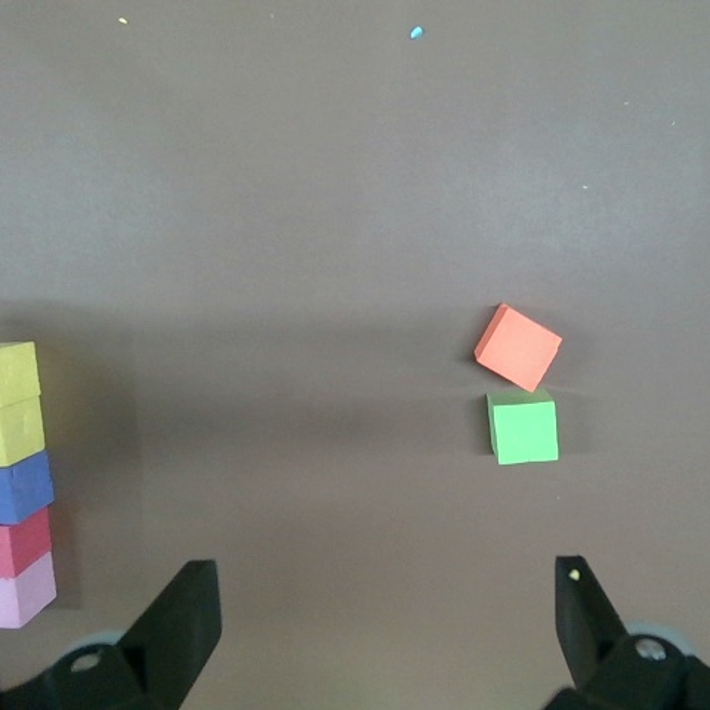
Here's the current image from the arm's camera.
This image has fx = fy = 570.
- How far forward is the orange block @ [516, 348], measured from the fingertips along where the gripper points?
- 37.5 cm along the approach axis.
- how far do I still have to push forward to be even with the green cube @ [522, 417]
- I'd say 37.9 cm.
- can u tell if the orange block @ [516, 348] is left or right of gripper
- Right, judging by the image.
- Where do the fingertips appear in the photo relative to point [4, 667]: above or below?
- The fingertips appear above point [4, 667] in the photo.
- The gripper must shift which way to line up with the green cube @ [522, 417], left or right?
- I'm going with right.
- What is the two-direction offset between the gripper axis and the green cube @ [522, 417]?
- It's 10.6 cm right and 4.2 cm down in the gripper's frame.
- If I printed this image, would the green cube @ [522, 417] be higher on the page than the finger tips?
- Yes.
